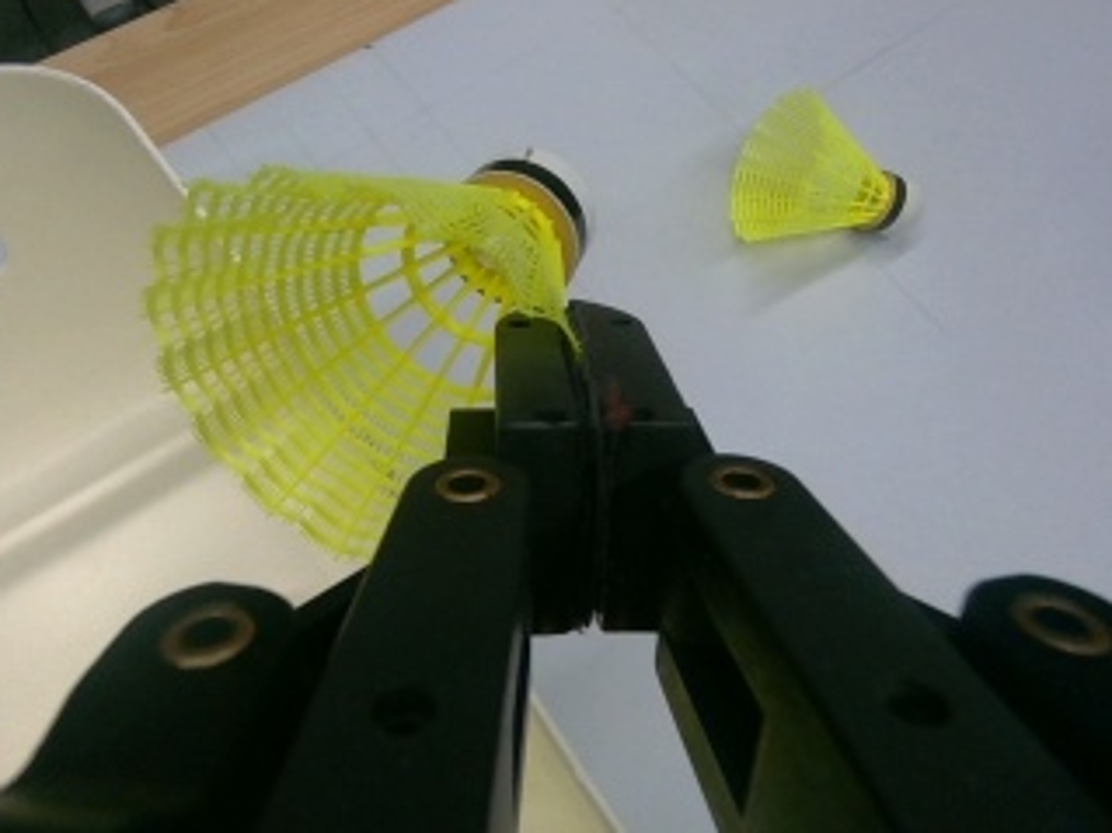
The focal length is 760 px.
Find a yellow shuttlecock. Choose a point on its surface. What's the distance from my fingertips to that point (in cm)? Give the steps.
Where the fingertips would meet: at (556, 382), depth ~ 10.8 cm
Yellow shuttlecock: at (813, 186), depth ~ 32.4 cm
Forward = object depth - fingertip depth = 32.4 - 10.8 = 21.6 cm
Right of the fingertips ~ 12.0 cm
Down from the fingertips ~ -9.4 cm
Distance = sqrt(forward**2 + right**2 + down**2) = sqrt(21.6**2 + 12.0**2 + (-9.4)**2) = 26.4 cm
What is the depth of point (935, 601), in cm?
29.5
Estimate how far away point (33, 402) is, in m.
0.267
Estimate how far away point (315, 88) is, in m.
0.362
